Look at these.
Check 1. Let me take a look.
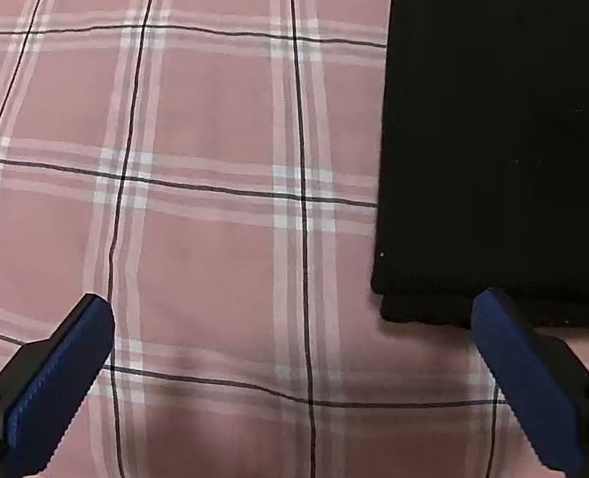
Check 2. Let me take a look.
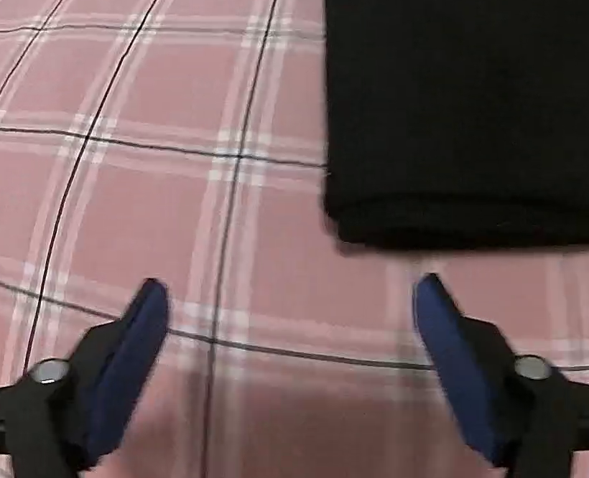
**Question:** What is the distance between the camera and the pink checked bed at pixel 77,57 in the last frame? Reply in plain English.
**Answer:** In camera coordinates, the pink checked bed at pixel 77,57 in the last frame has a depth of 20.9 cm.

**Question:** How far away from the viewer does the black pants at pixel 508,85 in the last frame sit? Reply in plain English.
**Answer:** Relative to the camera, the black pants at pixel 508,85 in the last frame sits at a depth of 16.8 cm.

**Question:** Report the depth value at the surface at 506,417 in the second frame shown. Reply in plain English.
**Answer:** From where the picture was taken, the surface at 506,417 in the second frame shown is about 7.4 cm away.

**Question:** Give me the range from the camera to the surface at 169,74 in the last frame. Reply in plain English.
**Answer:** In camera coordinates, the surface at 169,74 in the last frame has a depth of 20.4 cm.

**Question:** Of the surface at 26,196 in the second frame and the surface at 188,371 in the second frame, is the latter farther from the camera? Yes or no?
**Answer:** No.

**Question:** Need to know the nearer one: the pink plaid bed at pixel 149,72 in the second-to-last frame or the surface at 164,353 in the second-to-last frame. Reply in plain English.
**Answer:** Between the pink plaid bed at pixel 149,72 in the second-to-last frame and the surface at 164,353 in the second-to-last frame, the one that comes first in depth is the surface at 164,353 in the second-to-last frame.

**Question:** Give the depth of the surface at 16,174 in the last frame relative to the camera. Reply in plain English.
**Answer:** The range from the camera to the surface at 16,174 in the last frame is 18.0 cm.

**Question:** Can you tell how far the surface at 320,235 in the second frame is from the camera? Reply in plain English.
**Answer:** The surface at 320,235 in the second frame appears at a camera distance of 17.2 cm.

